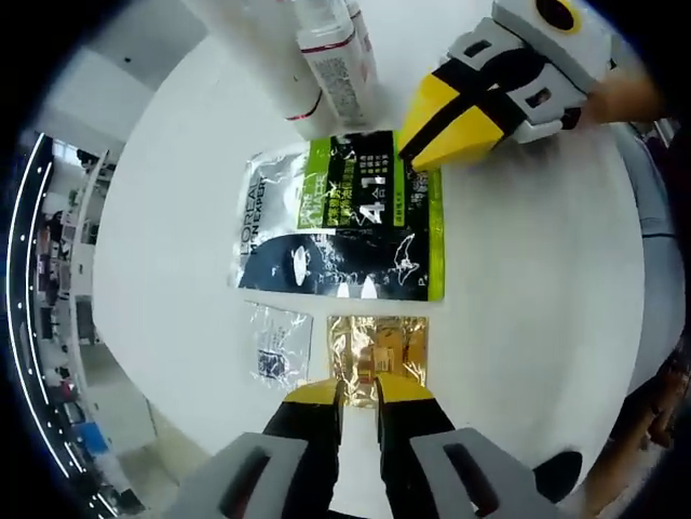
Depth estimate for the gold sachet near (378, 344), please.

roughly 136 millimeters

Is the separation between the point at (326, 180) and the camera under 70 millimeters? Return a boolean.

false

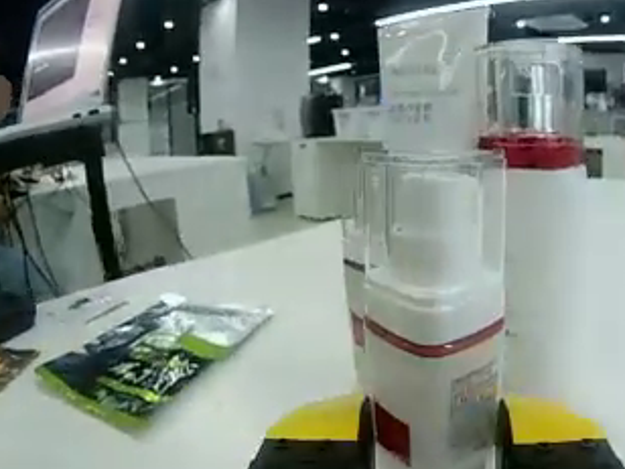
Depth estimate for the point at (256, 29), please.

roughly 4686 millimeters

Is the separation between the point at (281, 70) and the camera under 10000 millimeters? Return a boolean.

true

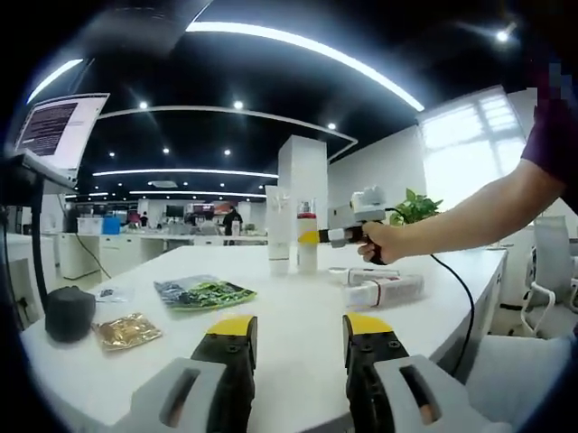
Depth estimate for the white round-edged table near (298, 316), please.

roughly 184 millimeters

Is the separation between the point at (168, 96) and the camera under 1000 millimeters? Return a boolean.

false

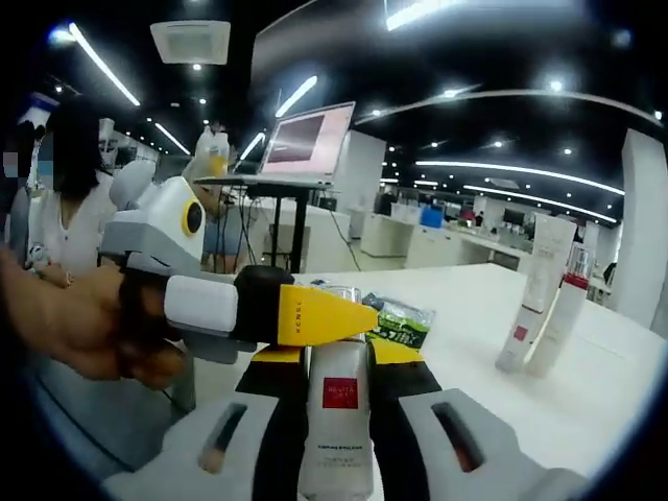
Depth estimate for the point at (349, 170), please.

roughly 4831 millimeters

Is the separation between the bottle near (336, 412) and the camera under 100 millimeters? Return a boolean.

true

